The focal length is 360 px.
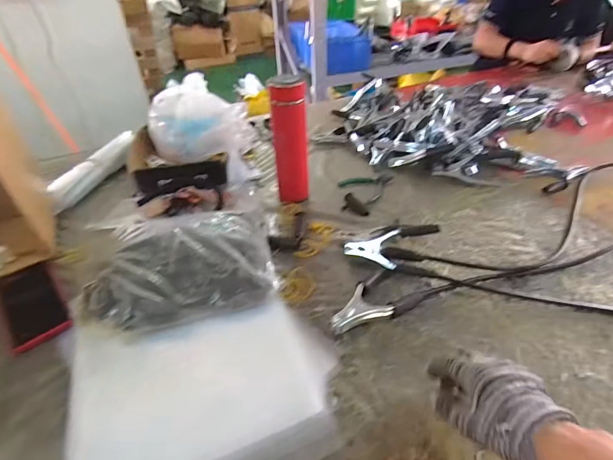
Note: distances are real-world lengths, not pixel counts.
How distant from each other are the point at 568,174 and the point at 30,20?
156.4cm

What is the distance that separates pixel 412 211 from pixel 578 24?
4.517ft

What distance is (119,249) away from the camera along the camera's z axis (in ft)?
1.78

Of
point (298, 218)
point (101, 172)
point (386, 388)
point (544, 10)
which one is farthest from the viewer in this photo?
point (544, 10)

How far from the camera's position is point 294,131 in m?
0.66

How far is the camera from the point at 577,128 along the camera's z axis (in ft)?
3.28

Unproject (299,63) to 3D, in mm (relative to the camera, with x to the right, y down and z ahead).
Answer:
(-42, -1076, 2334)

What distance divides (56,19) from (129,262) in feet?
3.72

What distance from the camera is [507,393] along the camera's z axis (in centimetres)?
28.4

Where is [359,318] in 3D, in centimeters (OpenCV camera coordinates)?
(7.1, 11.9, 47.9)

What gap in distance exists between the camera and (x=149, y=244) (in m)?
0.55

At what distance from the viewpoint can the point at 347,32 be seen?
8.295 feet

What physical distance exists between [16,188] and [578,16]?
6.201 ft

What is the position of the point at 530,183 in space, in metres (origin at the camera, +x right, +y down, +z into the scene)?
(0.478, -0.099, 0.751)

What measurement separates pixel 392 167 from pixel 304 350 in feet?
1.67

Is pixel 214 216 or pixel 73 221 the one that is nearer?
pixel 214 216

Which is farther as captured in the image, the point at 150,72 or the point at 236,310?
the point at 150,72

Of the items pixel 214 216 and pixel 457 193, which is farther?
pixel 457 193

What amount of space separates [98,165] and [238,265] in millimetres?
517

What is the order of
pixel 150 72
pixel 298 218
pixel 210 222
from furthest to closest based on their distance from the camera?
1. pixel 150 72
2. pixel 298 218
3. pixel 210 222

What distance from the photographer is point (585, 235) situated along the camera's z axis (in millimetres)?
631

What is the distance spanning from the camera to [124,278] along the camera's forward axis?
503 mm

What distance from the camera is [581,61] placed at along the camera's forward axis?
140.1 centimetres
